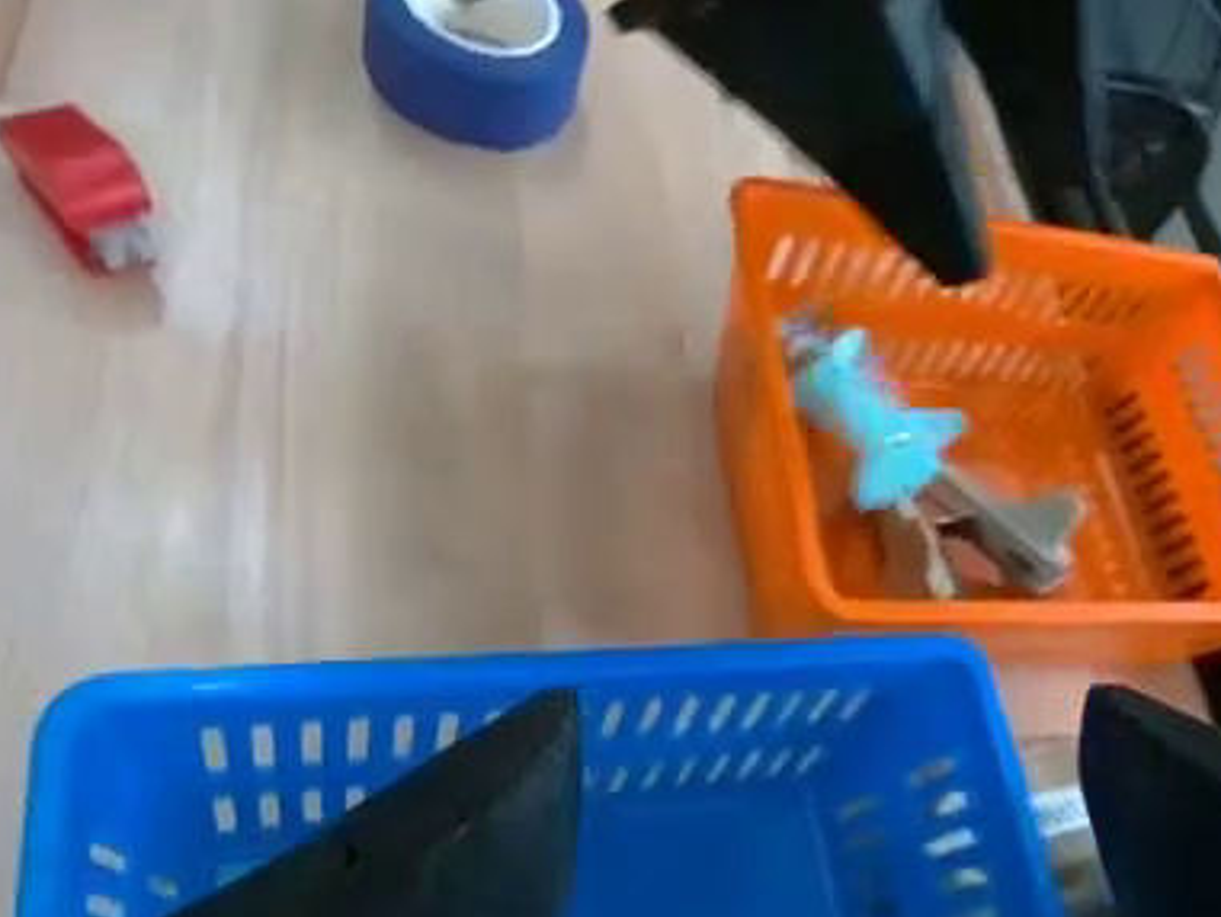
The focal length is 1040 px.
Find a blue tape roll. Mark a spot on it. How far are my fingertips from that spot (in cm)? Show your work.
Where the fingertips would meet: at (850, 726), depth ≈ 10.9 cm
Blue tape roll: at (479, 72), depth ≈ 27.8 cm
Forward = object depth - fingertip depth = 27.8 - 10.9 = 16.9 cm
Right of the fingertips ≈ -8.4 cm
Down from the fingertips ≈ -14.8 cm
Straight-line distance = √(forward² + right² + down²) = √(16.9² + (-8.4)² + (-14.8)²) = 24.0 cm
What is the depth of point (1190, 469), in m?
0.289
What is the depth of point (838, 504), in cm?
27.1
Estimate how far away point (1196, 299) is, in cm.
29.2
